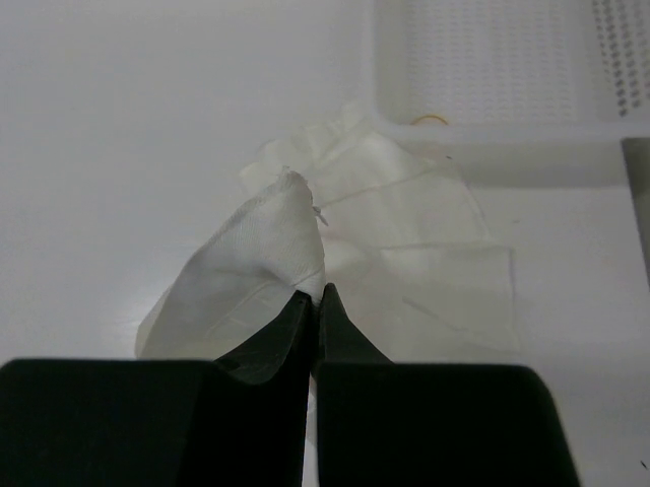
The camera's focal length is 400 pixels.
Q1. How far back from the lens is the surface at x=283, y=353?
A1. 82mm

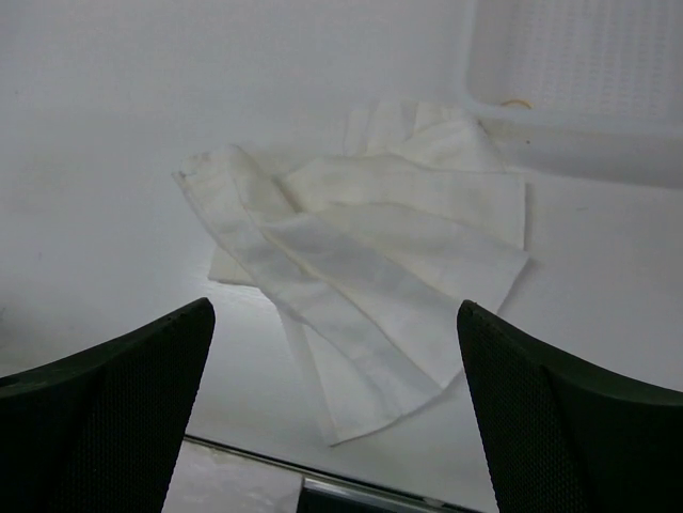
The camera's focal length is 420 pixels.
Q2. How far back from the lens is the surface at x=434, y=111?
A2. 502mm

